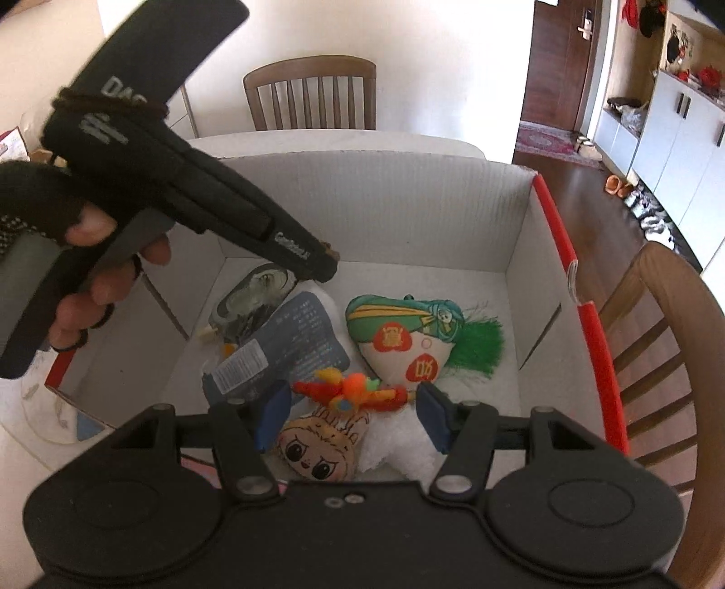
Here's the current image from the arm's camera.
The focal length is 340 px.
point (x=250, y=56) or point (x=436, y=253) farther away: point (x=250, y=56)
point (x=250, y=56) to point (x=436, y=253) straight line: 115.7cm
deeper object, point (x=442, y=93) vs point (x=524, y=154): point (x=524, y=154)
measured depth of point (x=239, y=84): 100.4cm
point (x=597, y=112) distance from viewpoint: 182.4cm
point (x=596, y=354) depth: 12.1cm
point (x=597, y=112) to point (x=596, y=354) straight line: 296.5cm
